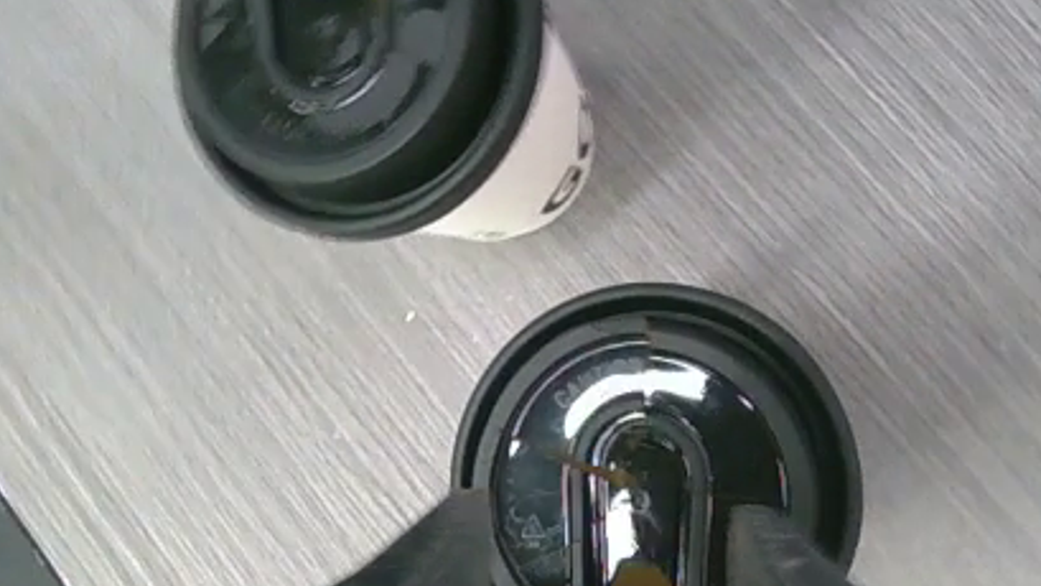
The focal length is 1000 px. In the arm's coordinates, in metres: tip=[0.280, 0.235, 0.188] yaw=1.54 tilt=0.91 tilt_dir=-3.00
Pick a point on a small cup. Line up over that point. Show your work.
Small cup: at (375, 72)
Where the gripper would land: (664, 498)
Error right in the image ≈ -0.063 m
Error up in the image ≈ 0.089 m
Image right, in the arm's axes = (cos(yaw), sin(yaw)) = (cos(1.54), sin(1.54)) = (0.031, 1.000)
Image up, in the arm's axes = (-sin(yaw), cos(yaw)) = (-1.000, 0.031)
Move = error right × image right + error up × image up = -0.063 × (0.031, 1.000) + 0.089 × (-1.000, 0.031) = (-0.091, -0.060) m
New position = tip + move = (0.280, 0.235) + (-0.091, -0.060) = (0.189, 0.175) m
Distance to move = √((-0.091)² + (-0.060)²) = 0.109 m
Already lined up (within 0.02 m)? 0.109 ≥ 0.02, so no
